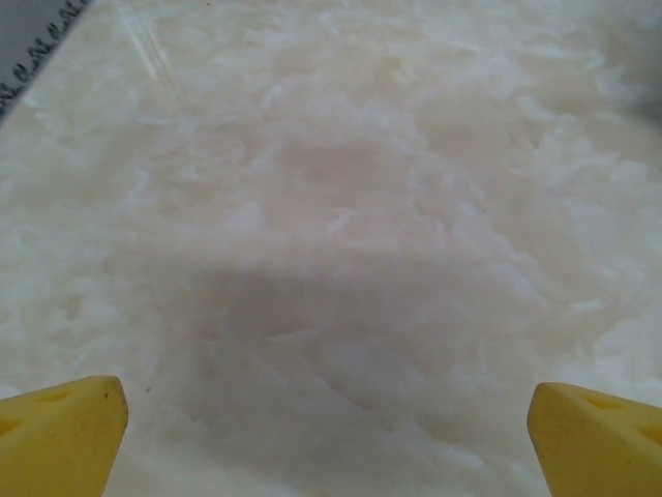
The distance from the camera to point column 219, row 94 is 26.0cm.
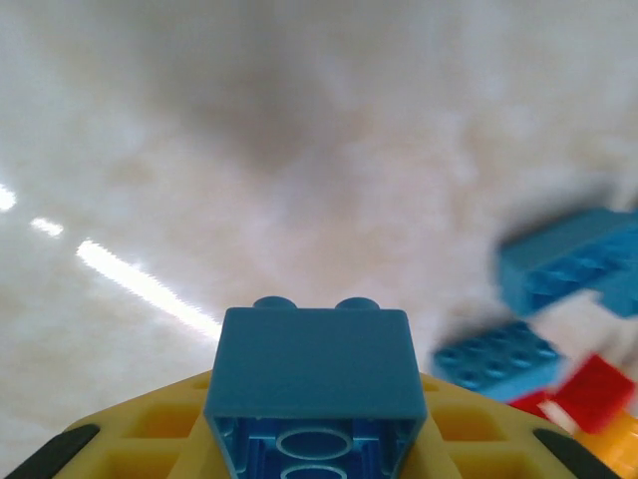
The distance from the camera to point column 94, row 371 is 15.7cm.
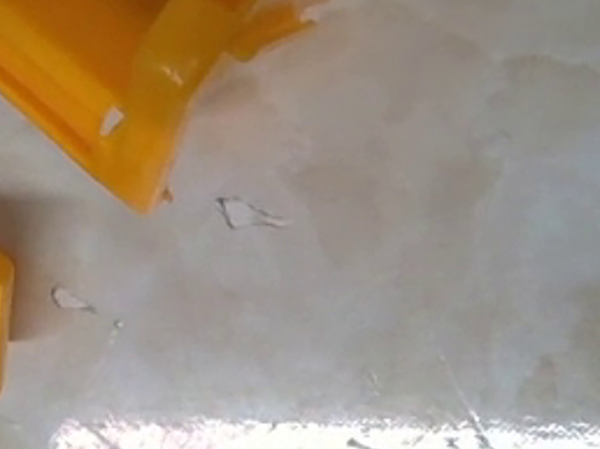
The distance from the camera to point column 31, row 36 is 16.6cm.
